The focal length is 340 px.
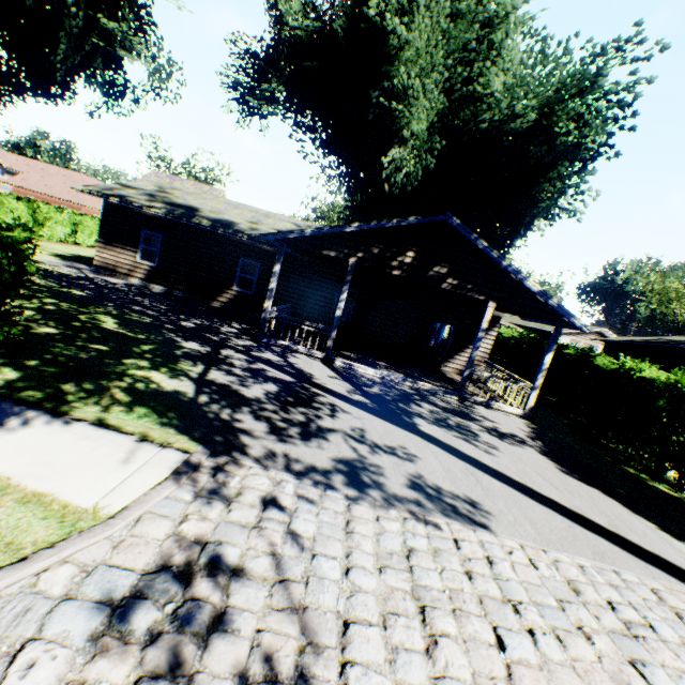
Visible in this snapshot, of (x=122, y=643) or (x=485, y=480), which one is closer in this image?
(x=122, y=643)

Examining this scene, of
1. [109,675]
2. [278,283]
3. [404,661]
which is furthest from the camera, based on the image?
[278,283]

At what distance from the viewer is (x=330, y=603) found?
3.02 m

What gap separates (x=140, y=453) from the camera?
4.25 metres

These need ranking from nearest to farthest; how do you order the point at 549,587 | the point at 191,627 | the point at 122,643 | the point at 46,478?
the point at 122,643 < the point at 191,627 < the point at 46,478 < the point at 549,587

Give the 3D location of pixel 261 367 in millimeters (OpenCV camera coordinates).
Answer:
(-2221, 691, 9414)

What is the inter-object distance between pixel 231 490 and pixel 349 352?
10.7 m

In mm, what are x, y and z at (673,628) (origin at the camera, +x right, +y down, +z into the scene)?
(3831, 3311, 3961)

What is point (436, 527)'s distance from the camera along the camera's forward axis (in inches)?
182

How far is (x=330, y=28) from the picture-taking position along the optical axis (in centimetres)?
2475

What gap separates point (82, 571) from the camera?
8.91ft

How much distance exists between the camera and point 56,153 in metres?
59.8

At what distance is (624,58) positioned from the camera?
14.4 m

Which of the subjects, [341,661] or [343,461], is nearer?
[341,661]

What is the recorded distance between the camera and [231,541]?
3.38m

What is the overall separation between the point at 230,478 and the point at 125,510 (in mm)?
1239

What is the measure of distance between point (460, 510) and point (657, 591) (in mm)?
2636

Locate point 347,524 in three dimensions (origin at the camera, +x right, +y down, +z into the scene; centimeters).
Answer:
(6, 220, 413)

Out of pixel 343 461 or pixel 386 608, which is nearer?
pixel 386 608

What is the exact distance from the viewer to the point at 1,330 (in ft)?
18.4

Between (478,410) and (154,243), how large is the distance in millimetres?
20689

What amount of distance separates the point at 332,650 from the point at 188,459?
8.94ft

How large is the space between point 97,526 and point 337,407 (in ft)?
17.7
